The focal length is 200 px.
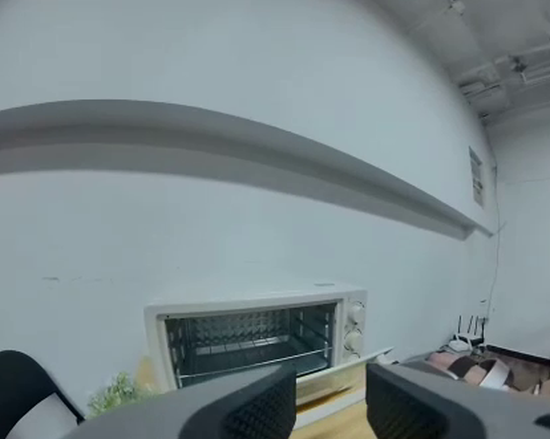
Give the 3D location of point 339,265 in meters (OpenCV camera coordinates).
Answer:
(0.297, 0.215, 0.888)

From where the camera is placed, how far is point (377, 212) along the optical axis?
40.30 inches

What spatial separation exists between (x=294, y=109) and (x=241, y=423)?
33.17 inches

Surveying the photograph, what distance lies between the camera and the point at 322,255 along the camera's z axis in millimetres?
867

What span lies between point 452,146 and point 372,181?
1.021m

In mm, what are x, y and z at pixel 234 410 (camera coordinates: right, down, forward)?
(-21, 69, 57)

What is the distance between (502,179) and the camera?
1552 mm

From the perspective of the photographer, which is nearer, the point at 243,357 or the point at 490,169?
the point at 243,357

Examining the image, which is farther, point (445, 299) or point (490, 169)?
point (490, 169)

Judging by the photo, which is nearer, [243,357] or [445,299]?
[243,357]

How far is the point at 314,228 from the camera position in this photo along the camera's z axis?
2.868 ft

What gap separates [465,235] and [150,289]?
2411 millimetres

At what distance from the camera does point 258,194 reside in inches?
32.25

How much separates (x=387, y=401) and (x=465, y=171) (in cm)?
208.7

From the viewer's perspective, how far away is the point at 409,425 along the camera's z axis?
39 millimetres

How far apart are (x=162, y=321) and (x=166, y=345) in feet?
0.139

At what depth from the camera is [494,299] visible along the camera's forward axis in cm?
130.9

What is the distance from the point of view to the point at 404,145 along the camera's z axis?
958 millimetres

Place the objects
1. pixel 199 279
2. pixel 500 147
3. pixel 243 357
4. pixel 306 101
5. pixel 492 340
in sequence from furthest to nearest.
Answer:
pixel 500 147 > pixel 492 340 > pixel 306 101 > pixel 199 279 > pixel 243 357

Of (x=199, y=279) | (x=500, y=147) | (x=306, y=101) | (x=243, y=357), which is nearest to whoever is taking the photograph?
(x=243, y=357)

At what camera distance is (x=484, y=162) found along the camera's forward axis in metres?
1.562

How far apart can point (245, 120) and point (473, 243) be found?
2.262 m

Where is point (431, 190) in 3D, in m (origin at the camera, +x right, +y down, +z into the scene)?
(0.926, -0.228, 1.003)
